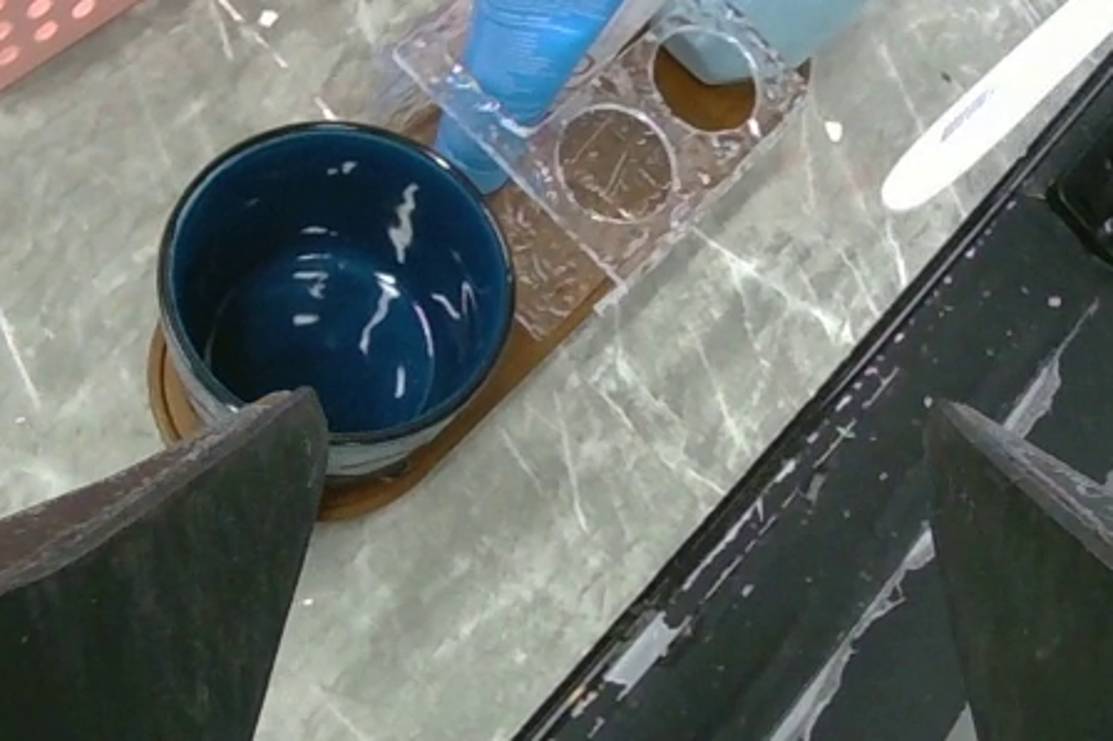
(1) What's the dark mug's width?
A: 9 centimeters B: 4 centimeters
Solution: A: 9 centimeters
